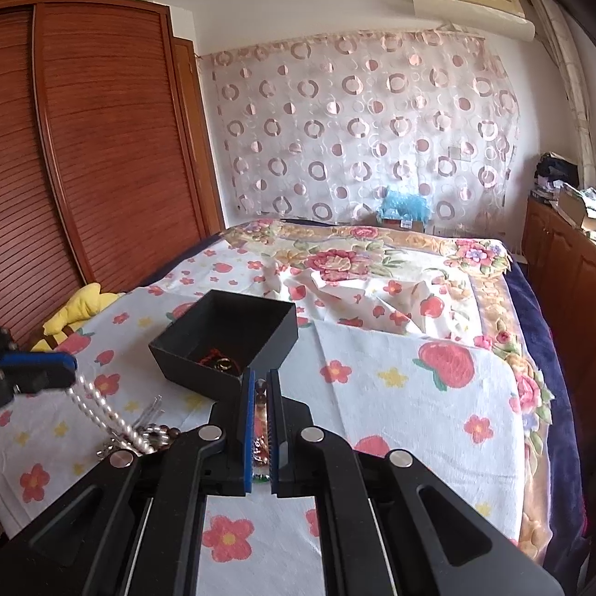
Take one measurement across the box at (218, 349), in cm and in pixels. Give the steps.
Actual size ≈ 15.3 cm
Edge pixels: (178, 384), (277, 300)
Size in pixels = √((277 − 178)² + (384 − 300)²) = 130 px
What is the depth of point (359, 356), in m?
0.32
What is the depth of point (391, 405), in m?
0.25
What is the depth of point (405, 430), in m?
0.23
